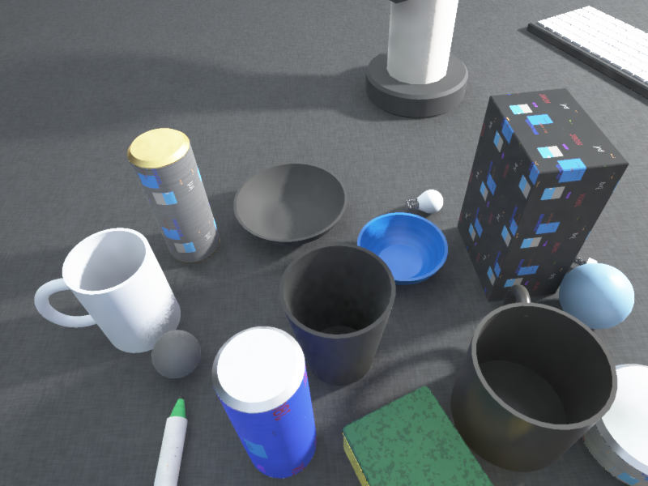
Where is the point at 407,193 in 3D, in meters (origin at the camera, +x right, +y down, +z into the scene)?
(0.096, -0.057, 0.545)

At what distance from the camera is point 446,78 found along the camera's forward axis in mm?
636

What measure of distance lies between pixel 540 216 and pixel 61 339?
428 mm

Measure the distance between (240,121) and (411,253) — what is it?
32.0 centimetres

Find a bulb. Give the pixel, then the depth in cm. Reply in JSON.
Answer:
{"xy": [426, 202], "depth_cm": 50.5}

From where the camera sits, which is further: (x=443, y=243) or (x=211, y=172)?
(x=211, y=172)

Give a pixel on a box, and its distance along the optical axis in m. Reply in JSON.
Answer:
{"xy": [535, 190], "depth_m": 0.336}

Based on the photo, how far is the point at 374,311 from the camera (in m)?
0.385

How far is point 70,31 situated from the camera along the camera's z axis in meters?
0.859

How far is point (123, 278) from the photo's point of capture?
0.440 metres

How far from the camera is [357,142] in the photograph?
61.0 centimetres

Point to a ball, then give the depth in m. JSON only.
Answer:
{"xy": [176, 354], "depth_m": 0.381}

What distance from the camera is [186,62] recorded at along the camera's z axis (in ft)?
2.510

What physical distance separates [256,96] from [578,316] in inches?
20.04

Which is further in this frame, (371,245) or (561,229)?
(371,245)

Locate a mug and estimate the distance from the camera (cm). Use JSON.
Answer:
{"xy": [122, 304], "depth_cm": 37.2}

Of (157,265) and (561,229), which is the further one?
(157,265)

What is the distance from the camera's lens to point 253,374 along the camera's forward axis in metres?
0.262

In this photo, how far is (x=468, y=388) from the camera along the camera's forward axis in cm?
32.7

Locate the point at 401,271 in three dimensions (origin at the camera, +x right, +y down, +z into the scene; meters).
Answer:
(0.076, 0.028, 0.466)

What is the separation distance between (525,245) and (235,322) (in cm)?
26.3
